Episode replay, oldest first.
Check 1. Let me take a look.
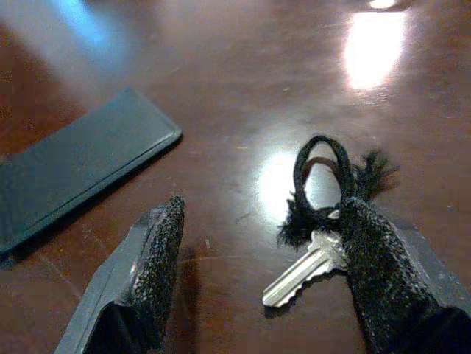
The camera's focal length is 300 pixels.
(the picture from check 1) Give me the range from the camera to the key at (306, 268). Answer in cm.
10.3
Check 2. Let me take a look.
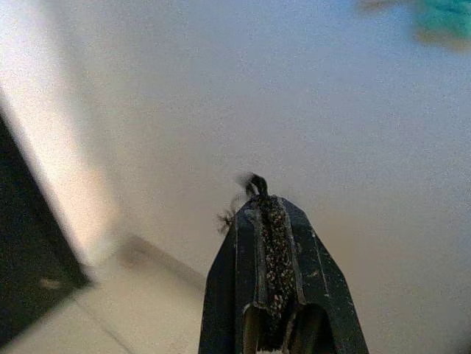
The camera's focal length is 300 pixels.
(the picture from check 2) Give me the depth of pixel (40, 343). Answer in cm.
85.4
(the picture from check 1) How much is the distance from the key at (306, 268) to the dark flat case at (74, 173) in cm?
11.5
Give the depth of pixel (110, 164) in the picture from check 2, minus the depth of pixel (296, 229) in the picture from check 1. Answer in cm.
76.1
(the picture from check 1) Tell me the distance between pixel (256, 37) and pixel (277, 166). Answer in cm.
10.3
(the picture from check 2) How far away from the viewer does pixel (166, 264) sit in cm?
94.0
